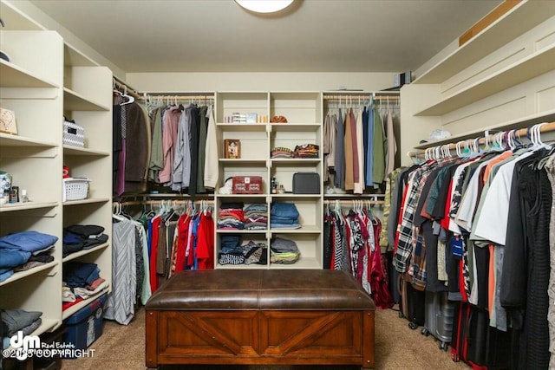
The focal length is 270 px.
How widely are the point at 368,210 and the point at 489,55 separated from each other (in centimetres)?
159

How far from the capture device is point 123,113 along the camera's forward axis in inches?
89.8

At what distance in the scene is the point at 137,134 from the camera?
2.36 metres

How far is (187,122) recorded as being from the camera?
2551mm

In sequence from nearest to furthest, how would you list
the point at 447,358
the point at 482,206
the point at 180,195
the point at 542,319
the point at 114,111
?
1. the point at 542,319
2. the point at 482,206
3. the point at 447,358
4. the point at 114,111
5. the point at 180,195

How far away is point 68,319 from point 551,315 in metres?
2.59

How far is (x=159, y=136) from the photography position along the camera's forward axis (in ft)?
8.25

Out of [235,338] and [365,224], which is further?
[365,224]

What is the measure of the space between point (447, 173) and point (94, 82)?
264cm

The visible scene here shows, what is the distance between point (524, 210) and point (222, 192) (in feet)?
7.30

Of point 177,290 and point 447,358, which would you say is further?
point 447,358

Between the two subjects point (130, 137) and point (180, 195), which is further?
point (180, 195)

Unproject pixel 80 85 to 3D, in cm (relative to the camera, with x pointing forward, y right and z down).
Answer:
(212, -156, -79)

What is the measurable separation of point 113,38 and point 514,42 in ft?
10.2

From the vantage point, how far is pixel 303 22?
2.12 meters

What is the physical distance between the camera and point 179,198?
115 inches

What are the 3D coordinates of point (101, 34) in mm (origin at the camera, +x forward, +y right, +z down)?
(2318, -1520, -1306)

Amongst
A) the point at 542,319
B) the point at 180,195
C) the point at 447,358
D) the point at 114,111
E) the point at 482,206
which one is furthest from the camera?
the point at 180,195

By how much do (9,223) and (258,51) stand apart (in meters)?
2.31

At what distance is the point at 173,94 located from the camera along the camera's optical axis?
2865mm

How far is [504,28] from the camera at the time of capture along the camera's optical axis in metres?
1.65

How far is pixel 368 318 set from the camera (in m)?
1.43

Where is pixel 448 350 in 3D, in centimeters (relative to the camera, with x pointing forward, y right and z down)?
(189, 121, 117)
